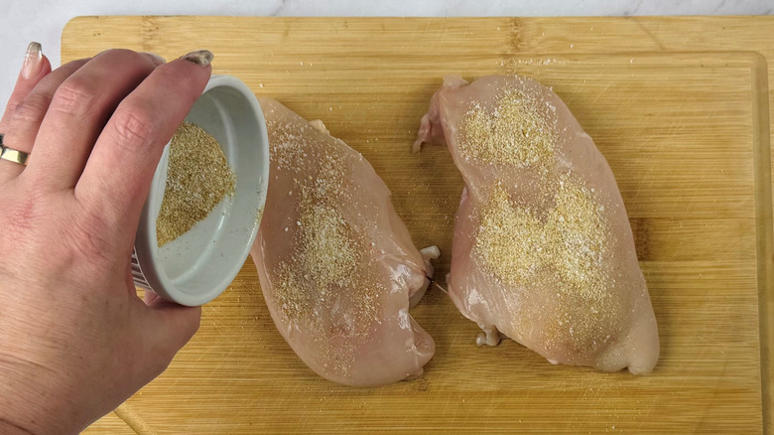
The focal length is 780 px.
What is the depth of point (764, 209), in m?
0.426
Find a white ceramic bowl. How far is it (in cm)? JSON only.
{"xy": [227, 222], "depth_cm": 36.6}
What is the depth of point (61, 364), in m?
0.279
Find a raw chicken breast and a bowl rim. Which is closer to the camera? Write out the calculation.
Raw chicken breast: pixel (541, 227), depth ≈ 39.4 cm
Bowl rim: pixel (148, 219), depth ≈ 29.0 cm
Compare the depths: 29.0 < 39.4
Answer: bowl rim
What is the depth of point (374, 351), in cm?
39.8
